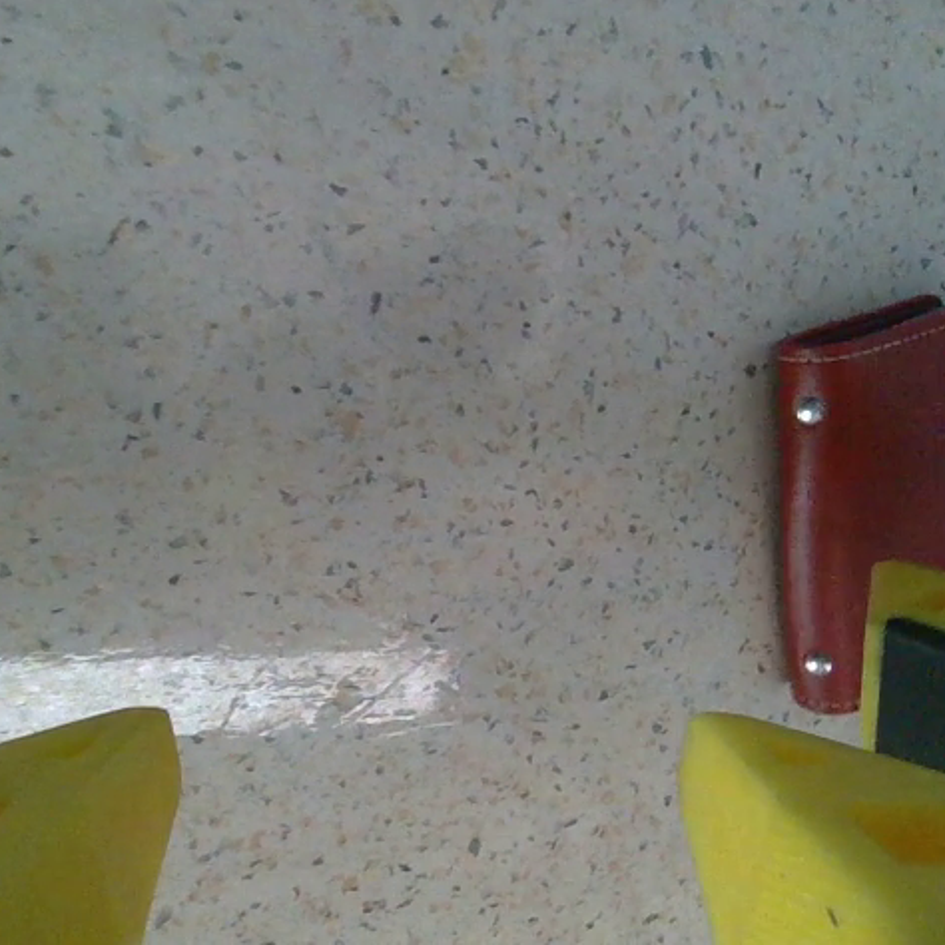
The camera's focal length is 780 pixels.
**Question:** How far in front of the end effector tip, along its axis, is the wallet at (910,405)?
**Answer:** 11.5 cm.

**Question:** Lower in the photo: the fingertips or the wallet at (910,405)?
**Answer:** The fingertips.

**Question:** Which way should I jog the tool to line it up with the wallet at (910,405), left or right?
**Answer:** Right.

